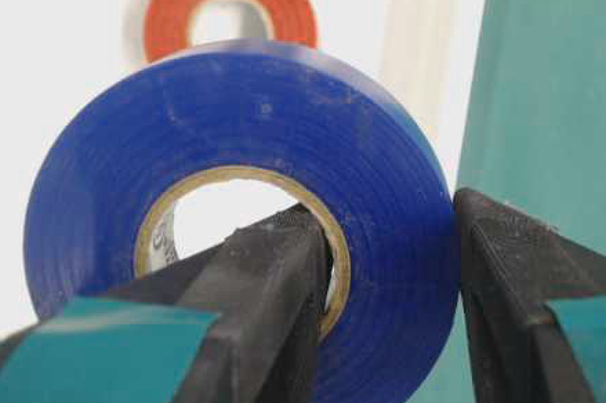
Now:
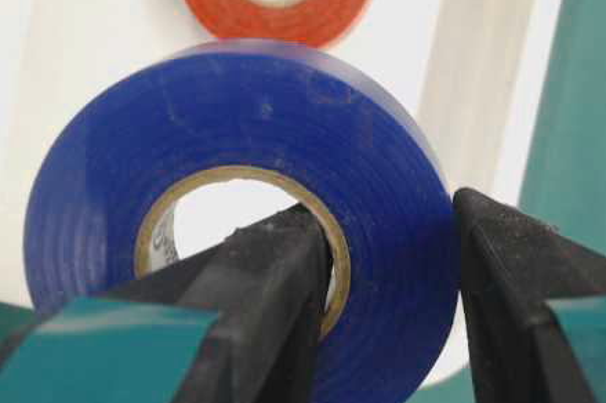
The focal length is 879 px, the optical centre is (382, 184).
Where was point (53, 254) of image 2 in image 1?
on the gripper
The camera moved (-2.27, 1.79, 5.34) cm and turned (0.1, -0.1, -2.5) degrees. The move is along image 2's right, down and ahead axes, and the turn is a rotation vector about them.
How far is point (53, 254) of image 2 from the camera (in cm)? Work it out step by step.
In image 1: it moves with the camera, so can't triangulate
Depth by eye ≈ 13.8 cm
